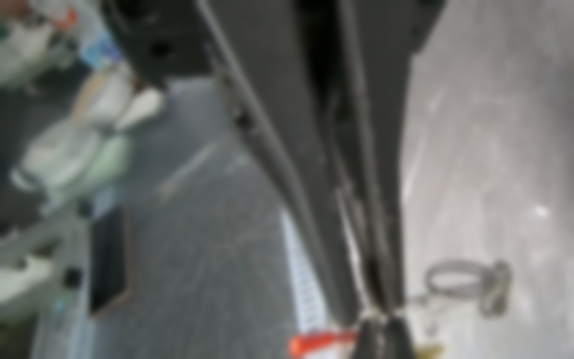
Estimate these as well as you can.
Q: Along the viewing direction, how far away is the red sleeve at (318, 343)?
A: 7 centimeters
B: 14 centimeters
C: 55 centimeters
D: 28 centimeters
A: B: 14 centimeters
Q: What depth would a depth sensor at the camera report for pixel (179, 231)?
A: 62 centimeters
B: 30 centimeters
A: A: 62 centimeters
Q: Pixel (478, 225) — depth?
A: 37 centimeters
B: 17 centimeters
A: A: 37 centimeters
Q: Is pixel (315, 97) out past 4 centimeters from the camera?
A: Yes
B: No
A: A: Yes
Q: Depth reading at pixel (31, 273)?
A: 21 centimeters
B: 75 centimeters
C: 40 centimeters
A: B: 75 centimeters
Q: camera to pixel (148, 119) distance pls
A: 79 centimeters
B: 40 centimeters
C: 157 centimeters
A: A: 79 centimeters
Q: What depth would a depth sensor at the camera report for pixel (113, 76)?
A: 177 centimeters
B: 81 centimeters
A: B: 81 centimeters
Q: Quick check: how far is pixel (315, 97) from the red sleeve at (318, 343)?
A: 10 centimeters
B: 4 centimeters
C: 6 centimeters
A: A: 10 centimeters
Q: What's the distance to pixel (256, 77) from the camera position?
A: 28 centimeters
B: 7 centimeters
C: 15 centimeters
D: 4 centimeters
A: B: 7 centimeters
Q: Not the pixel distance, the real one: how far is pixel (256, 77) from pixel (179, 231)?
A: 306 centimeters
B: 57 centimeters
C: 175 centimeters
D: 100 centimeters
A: B: 57 centimeters
